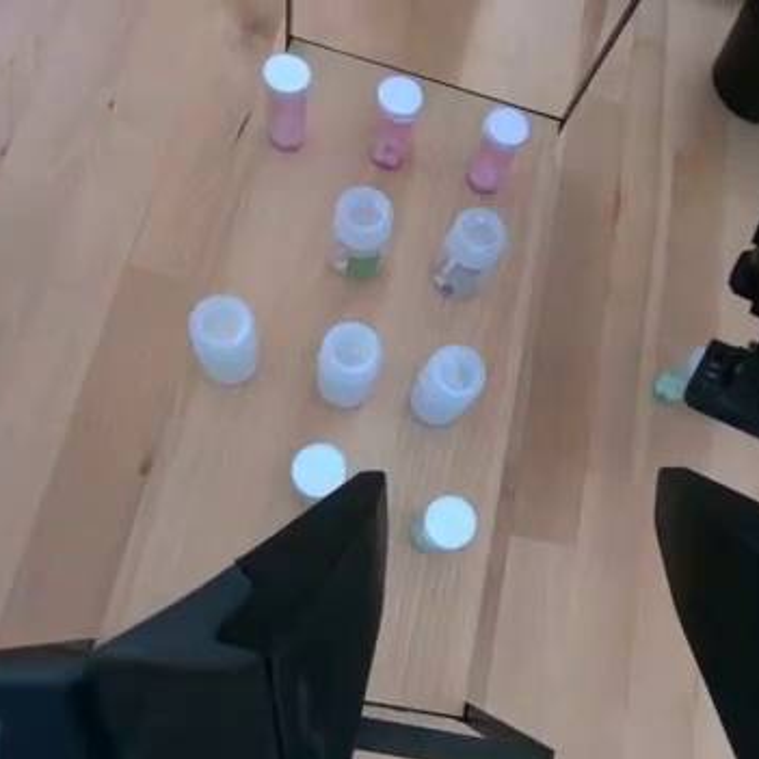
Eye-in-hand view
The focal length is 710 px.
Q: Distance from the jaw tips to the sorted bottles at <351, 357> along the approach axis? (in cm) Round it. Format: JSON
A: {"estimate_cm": 25}
